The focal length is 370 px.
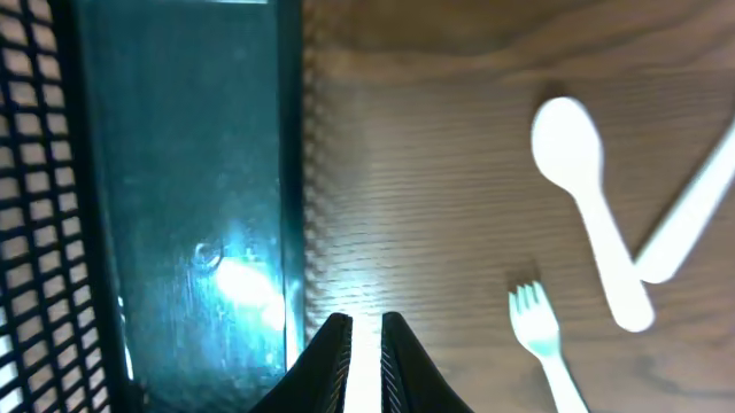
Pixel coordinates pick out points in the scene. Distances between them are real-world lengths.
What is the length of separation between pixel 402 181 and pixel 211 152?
0.104 meters

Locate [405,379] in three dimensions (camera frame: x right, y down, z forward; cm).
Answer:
(0.7, 3.0, 6.4)

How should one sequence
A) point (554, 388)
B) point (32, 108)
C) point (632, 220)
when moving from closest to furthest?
point (32, 108)
point (632, 220)
point (554, 388)

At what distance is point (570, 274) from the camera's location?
0.229 meters

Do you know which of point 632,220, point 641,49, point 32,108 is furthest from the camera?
point 632,220

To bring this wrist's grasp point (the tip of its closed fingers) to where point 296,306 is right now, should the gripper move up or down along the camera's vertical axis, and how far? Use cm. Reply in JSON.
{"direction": "down", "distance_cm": 2.6}

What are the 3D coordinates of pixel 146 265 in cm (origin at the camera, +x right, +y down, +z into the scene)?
(-12.3, 3.4, 20.9)

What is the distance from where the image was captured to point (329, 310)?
225 millimetres

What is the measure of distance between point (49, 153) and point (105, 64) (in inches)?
1.99

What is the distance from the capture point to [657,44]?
0.202m

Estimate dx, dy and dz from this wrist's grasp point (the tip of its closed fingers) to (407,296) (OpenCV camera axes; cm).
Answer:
(2.6, 2.1, 13.1)

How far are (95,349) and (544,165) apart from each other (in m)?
0.271

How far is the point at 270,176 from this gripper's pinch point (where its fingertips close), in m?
0.130

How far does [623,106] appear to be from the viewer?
208 mm

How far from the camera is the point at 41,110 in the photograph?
0.573ft

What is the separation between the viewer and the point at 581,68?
0.662 ft

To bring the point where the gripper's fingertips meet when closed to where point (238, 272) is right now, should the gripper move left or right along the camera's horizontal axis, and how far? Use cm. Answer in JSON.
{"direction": "left", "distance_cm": 7.2}

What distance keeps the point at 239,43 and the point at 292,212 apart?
0.092 meters

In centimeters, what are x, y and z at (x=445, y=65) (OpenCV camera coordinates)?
(4.3, -7.4, 19.7)

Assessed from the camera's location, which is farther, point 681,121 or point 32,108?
point 681,121

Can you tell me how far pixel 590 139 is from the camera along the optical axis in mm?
202

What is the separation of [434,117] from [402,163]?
0.030 m

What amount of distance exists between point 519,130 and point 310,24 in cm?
12.6

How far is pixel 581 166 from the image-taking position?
0.207 metres

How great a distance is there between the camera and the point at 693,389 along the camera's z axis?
0.838ft

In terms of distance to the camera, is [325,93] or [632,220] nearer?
[325,93]
